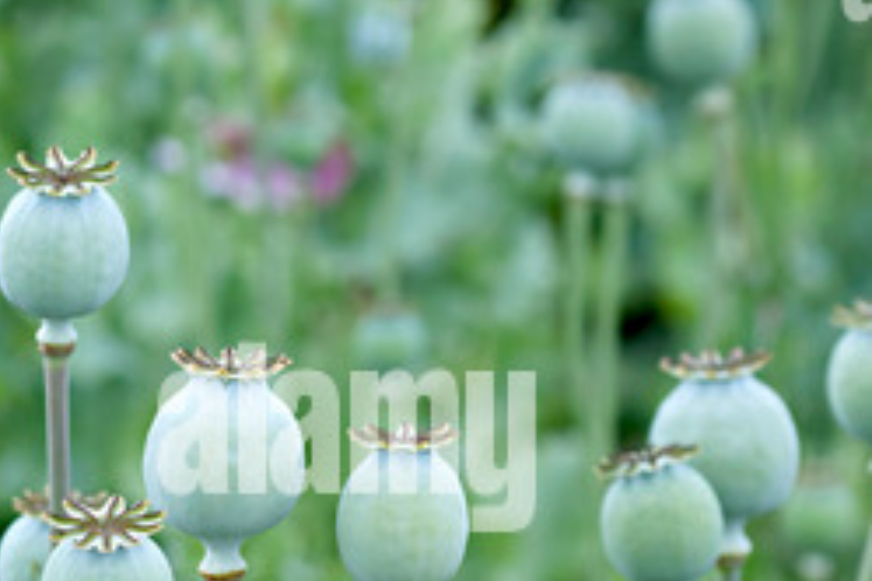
Is the breadth of the green poppy seed pod @ (x=225, y=453) smaller than 60 millimeters?
yep

Work out how long the green poppy seed pod @ (x=225, y=453) is.
57 millimeters

